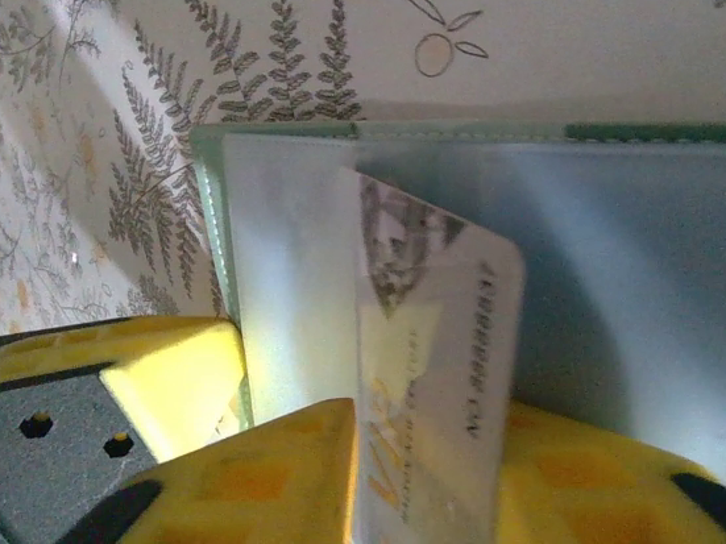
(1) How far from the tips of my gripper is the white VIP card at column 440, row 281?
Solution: 1.2 in
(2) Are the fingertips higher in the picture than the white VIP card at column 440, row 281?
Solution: no
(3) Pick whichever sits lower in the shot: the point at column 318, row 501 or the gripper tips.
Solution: the point at column 318, row 501
